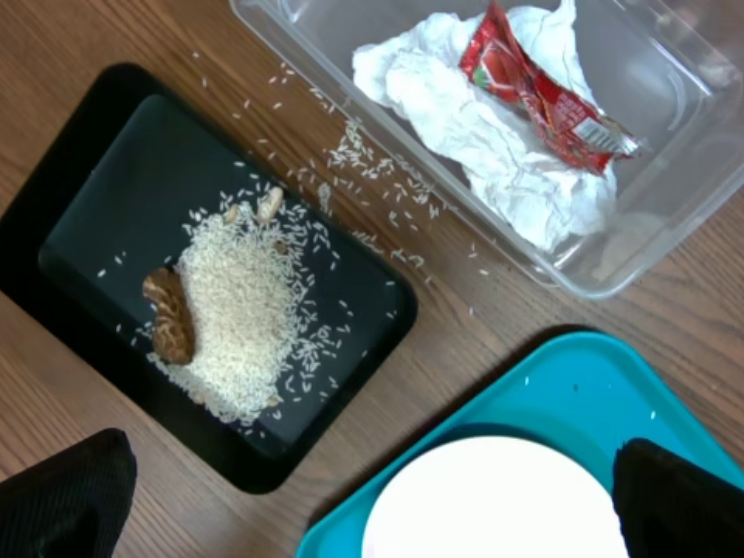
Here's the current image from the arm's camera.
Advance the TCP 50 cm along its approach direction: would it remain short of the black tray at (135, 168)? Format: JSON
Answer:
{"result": false}
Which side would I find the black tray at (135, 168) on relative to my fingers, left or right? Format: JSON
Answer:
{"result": "left"}
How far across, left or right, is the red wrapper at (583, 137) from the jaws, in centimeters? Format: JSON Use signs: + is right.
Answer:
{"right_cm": 12.3}
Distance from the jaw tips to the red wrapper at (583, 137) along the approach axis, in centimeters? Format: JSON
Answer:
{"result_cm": 23.7}
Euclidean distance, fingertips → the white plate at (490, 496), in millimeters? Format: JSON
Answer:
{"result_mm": 304}
